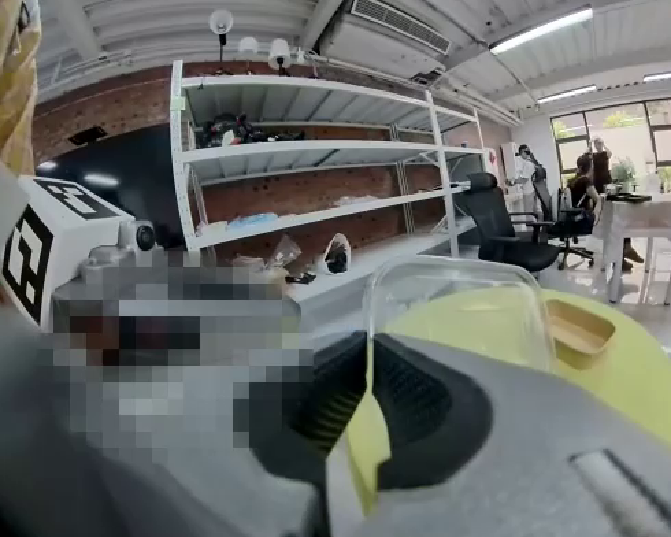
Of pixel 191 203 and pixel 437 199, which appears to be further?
pixel 437 199

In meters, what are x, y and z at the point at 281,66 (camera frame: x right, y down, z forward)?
(-0.422, -1.327, 1.003)

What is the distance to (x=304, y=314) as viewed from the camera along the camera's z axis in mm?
1939

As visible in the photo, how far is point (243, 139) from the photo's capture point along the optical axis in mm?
1024

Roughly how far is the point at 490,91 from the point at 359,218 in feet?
13.71

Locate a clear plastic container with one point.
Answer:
(451,306)

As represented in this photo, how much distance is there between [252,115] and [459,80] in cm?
358.6

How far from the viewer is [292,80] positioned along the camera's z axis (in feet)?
3.13

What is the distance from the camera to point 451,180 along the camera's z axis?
8.323 ft

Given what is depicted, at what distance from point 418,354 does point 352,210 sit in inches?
51.25

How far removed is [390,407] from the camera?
88 mm

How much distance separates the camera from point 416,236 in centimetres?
202.3

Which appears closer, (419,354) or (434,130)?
(419,354)

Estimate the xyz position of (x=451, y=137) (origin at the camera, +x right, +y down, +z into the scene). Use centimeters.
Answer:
(173.7, -196.2, 244.6)

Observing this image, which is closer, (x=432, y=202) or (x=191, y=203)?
(x=191, y=203)

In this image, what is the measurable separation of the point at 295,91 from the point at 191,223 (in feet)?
3.45

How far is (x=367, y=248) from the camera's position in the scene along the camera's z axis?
1938 millimetres

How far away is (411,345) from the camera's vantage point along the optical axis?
0.08m
